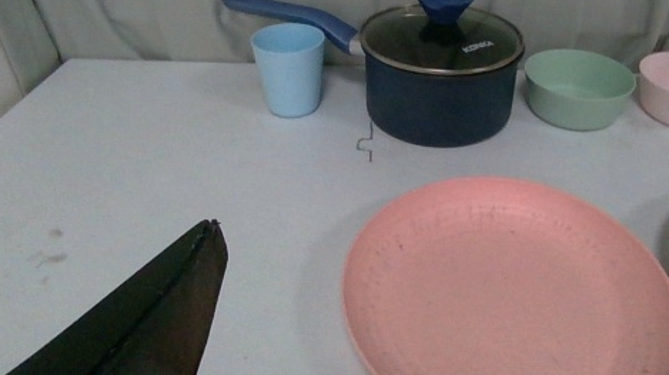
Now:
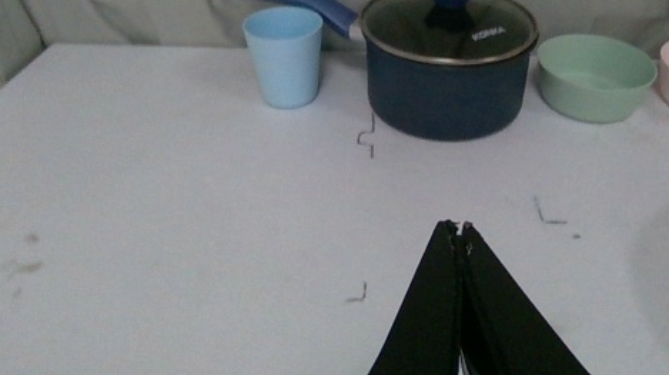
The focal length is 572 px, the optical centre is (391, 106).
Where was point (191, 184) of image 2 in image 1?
[202, 185]
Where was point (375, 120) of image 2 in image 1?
[374, 128]
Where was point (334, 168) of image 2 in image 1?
[335, 172]
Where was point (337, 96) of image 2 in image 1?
[338, 106]
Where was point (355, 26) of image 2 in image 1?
[355, 41]
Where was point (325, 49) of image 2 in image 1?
[327, 63]
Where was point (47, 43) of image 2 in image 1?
[64, 59]
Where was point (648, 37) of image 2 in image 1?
[629, 52]
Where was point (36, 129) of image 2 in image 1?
[56, 136]
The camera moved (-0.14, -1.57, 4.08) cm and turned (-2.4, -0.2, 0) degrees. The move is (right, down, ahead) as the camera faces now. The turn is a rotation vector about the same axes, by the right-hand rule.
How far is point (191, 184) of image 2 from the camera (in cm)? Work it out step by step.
In image 1: (202, 185)
Lens distortion: small
Without the rotation = (202, 185) rotated by (2.4, 0.2, 0) degrees = (205, 161)
Parallax in y = 161 - 184 = -23 px
Pixels from centre = 161 - 106 = 55 px
Depth = (focal length * move down - pixels from centre * move ahead) / parallax = (572 * (-1.57) - 55 * 4.08) / (-23) = (-898.04 - 224.4) / (-23) = -1122.44 / (-23) = 48.8 cm
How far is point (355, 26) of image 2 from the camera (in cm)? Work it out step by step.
In image 1: (355, 41)
Lens distortion: small
Without the rotation = (355, 41) rotated by (2.4, 0.2, 0) degrees = (357, 17)
Parallax in y = 17 - 26 = -9 px, too small to triangulate
Depth by eye ~ 56.7 cm
